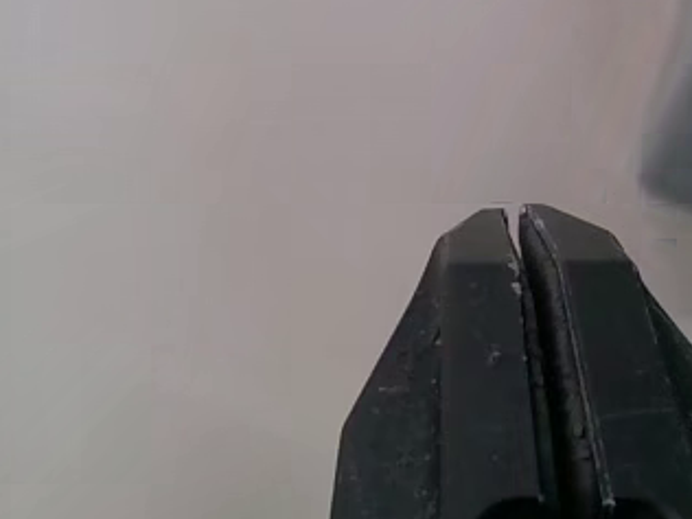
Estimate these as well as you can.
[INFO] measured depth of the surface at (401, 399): 3 inches
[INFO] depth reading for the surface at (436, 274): 3 inches
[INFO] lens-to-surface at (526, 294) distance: 3 inches
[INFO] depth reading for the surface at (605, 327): 3 inches
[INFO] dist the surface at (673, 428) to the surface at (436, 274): 1 inch
